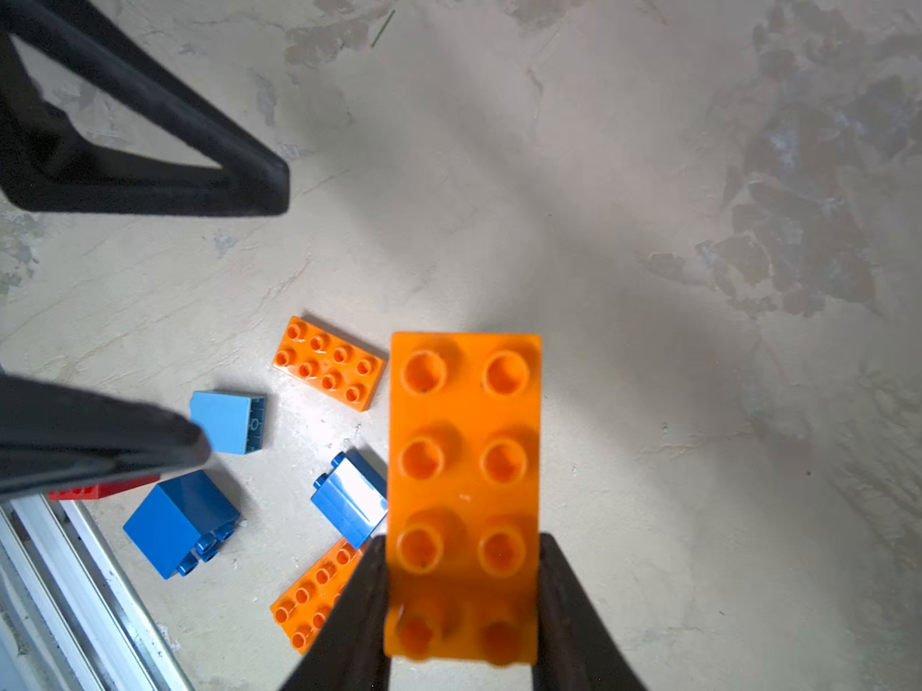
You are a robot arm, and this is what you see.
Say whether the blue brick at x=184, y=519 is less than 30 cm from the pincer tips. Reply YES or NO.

YES

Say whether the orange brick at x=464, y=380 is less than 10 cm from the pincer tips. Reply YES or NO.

YES

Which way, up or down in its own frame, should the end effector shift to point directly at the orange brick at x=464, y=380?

up

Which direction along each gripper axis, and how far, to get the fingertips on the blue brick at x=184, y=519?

left 15.5 cm / down 9.1 cm / forward 8.8 cm

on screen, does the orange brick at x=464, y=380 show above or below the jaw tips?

above

